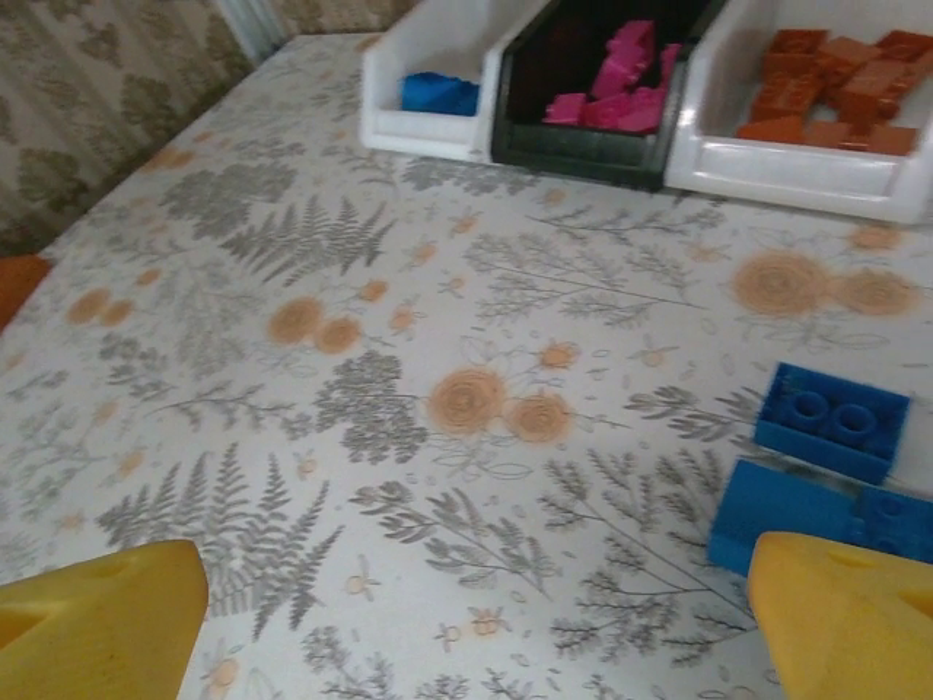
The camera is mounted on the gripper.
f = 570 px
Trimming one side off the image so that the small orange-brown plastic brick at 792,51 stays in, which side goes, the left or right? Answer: left
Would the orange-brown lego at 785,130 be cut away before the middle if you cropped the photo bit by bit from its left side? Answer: no
